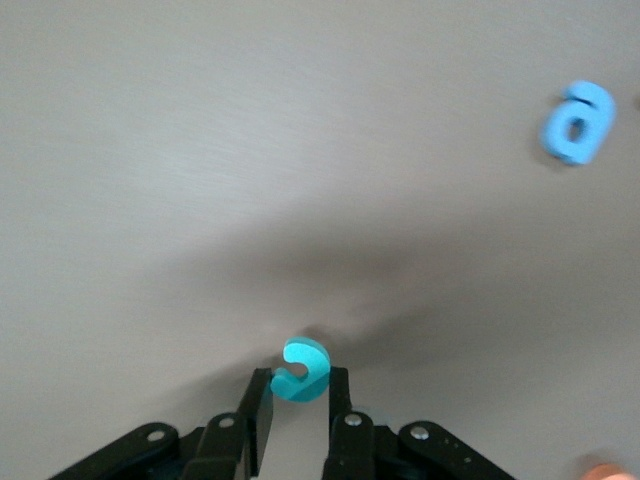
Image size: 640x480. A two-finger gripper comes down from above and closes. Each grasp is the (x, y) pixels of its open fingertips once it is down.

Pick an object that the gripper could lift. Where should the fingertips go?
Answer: [[532, 96], [611, 152]]

